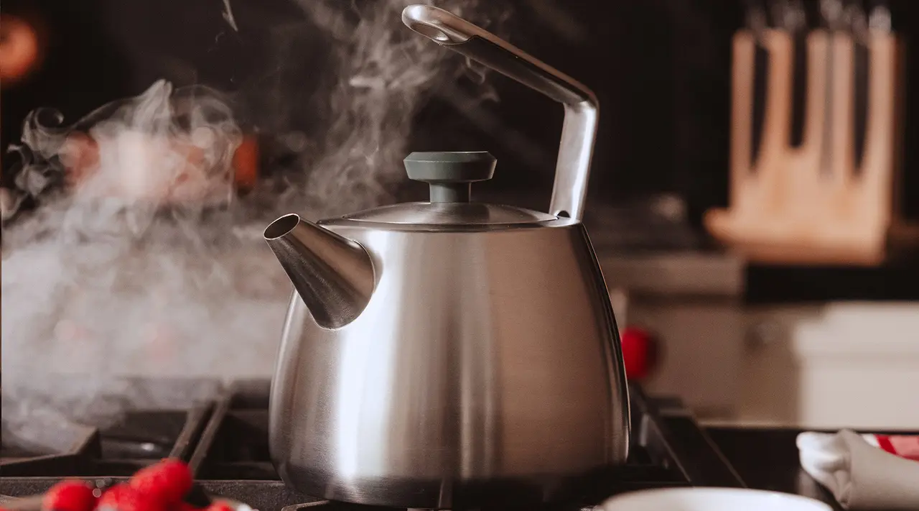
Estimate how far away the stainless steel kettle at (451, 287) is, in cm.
100.8
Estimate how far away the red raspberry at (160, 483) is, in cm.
91.6
